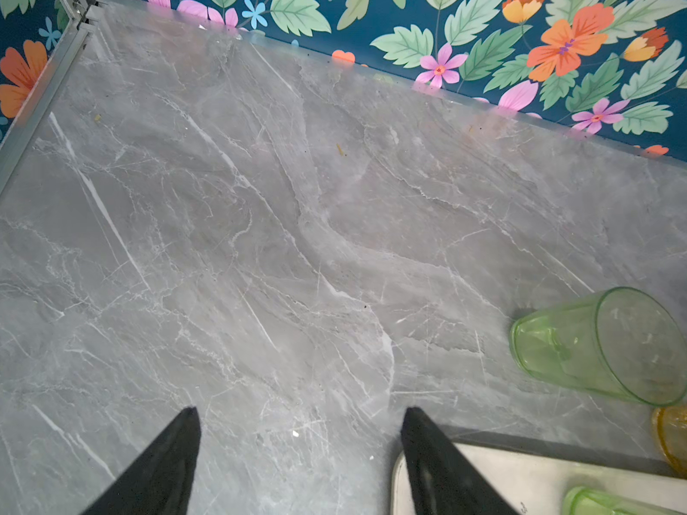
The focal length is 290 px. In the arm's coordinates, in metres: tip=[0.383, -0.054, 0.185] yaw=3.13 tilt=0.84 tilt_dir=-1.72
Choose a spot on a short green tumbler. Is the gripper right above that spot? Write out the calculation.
Short green tumbler: pixel (559, 340)
Going straight down, the gripper lands at: (270, 396)
Gap right in the picture ≈ 0.240 m
Gap up in the picture ≈ 0.041 m
Picture right, in the arm's axes = (cos(yaw), sin(yaw)) = (cos(3.13), sin(3.13)) = (-1.000, 0.012)
Picture up, in the arm's axes = (-sin(yaw), cos(yaw)) = (-0.012, -1.000)
Move = gap right × picture right + gap up × picture up = 0.240 × (-1.000, 0.012) + 0.041 × (-0.012, -1.000) = (-0.240, -0.038) m
Target = tip + move = (0.383, -0.054) + (-0.240, -0.038) = (0.143, -0.092) m
Distance to move = √((-0.240)² + (-0.038)²) = 0.243 m
Lined up (within 0.02 m)? 0.243 ≥ 0.02, so no
